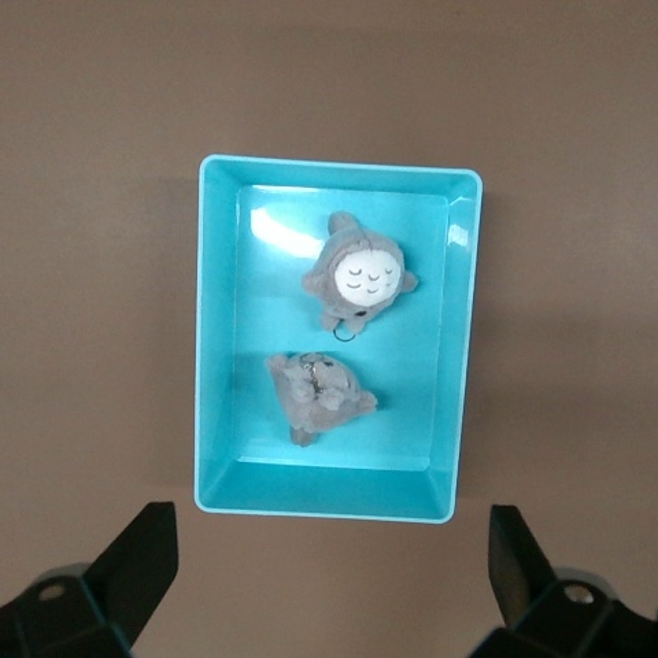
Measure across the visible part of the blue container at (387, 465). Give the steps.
True size ≈ 32.5 cm
Edges: (325, 515), (342, 164)
Apparent size = √((342 − 325)² + (515 − 164)²) = 351 px
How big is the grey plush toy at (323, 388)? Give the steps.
True size ≈ 7.8 cm
Edges: (279, 404), (356, 378)
Apparent size = √((356 − 279)² + (404 − 378)²) = 81 px
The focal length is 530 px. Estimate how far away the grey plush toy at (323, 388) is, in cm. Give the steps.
Depth = focal length × true size / apparent size = 530 × 7.8 / 81 = 51.0 cm
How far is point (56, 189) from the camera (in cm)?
54.4
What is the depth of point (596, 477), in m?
0.597
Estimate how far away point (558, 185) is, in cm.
55.1
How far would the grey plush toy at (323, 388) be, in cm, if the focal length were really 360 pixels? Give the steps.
Depth = focal length × true size / apparent size = 360 × 7.8 / 81 = 34.7 cm
